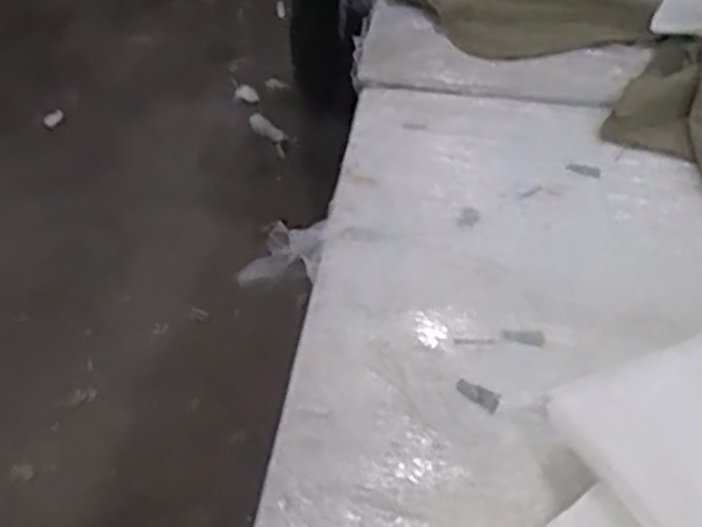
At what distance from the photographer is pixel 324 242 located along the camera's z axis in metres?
1.112

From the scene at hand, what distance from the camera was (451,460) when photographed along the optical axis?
881 mm

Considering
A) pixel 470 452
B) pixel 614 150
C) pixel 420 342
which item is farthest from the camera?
pixel 614 150

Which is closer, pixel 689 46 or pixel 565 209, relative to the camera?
pixel 565 209

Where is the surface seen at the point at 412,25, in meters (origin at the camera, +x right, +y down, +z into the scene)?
(0.107, -0.413, 1.454)

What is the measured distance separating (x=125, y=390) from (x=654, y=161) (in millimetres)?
1115

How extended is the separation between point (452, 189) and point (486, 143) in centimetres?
11.0

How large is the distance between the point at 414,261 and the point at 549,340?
20.2 centimetres

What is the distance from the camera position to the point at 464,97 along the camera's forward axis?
1326 millimetres

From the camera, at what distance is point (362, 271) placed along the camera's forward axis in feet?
3.516

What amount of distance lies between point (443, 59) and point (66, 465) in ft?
3.362

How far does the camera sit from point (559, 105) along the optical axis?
4.344 feet

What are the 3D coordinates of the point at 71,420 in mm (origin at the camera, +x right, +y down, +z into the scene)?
(-551, 308, 1686)

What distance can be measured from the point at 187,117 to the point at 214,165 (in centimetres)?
23.8

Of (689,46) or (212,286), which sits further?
(212,286)

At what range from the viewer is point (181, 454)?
1.599 m

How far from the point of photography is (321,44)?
205.7 cm

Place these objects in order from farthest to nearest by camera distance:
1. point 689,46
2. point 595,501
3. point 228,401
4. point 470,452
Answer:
point 228,401 → point 689,46 → point 470,452 → point 595,501

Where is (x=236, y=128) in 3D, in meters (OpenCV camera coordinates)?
(-0.310, -0.364, 2.278)

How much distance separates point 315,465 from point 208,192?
1.346 meters

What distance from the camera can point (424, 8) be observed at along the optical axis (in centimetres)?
149.1

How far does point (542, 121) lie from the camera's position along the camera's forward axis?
127.9 cm

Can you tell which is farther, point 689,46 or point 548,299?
point 689,46
